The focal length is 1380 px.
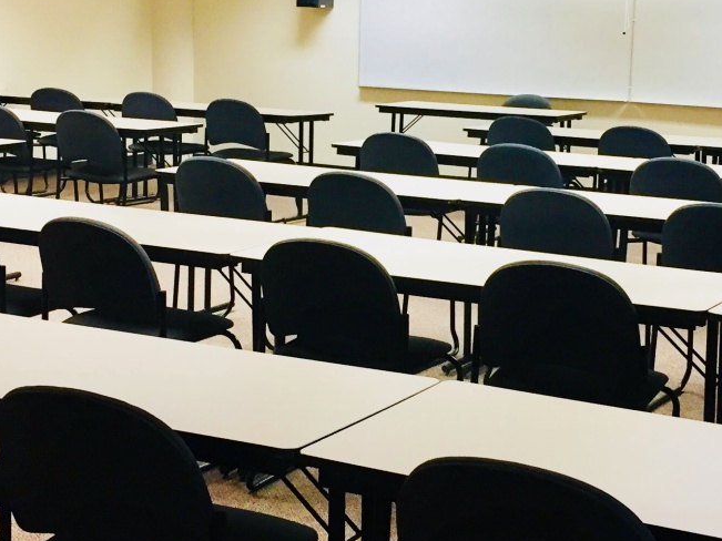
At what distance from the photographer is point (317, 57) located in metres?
12.9

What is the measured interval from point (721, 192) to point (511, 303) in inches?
123

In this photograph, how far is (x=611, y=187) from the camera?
8261mm

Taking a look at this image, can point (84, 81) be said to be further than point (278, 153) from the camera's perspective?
Yes

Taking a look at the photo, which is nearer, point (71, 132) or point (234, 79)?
point (71, 132)

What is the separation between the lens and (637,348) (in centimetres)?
378

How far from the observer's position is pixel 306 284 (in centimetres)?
424

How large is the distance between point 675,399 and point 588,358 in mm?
1788

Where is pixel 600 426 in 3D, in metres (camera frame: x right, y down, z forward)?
(0.47, 0.31, 2.72)

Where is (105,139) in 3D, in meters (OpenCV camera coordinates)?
(-1.67, -0.86, 9.08)

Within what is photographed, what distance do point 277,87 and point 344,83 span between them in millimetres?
710

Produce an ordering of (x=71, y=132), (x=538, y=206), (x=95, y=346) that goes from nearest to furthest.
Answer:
(x=95, y=346)
(x=538, y=206)
(x=71, y=132)

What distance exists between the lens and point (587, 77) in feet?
37.9

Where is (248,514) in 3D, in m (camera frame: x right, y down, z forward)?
(-0.23, 0.51, 2.93)

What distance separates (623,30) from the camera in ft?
37.1

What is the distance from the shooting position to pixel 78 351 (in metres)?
3.29

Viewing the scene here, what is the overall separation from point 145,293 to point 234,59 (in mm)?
9111

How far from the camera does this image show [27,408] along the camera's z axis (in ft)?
8.25

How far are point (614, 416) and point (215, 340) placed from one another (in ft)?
12.4

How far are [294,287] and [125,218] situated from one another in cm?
129

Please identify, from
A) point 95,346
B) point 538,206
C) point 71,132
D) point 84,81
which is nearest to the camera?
point 95,346

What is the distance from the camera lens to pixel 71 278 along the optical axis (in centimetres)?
465

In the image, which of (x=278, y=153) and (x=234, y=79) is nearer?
(x=278, y=153)
